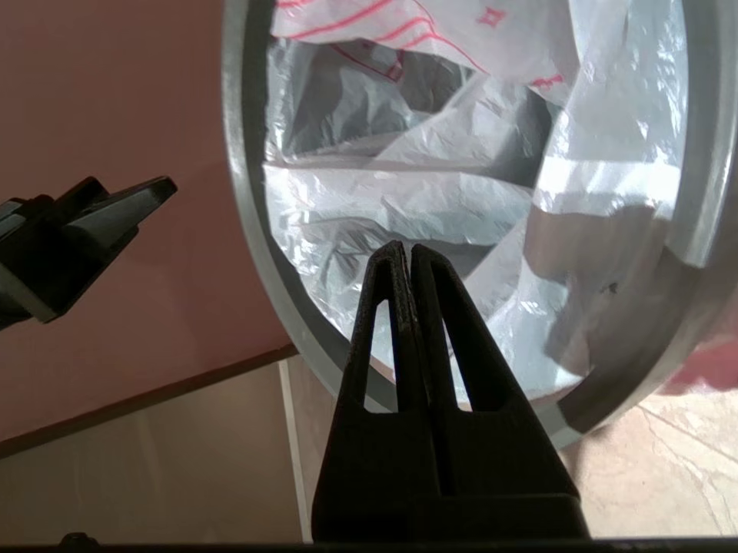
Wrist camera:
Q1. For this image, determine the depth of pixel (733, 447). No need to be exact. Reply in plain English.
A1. I'd say 36 centimetres.

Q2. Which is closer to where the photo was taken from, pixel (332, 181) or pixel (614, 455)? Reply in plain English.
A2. That would be pixel (332, 181).

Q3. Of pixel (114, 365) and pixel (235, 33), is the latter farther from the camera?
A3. No.

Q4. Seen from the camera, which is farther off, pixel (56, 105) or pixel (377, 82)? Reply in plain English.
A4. The farther one is pixel (56, 105).

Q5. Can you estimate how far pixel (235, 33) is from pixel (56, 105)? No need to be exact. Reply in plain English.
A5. 36 centimetres or so.

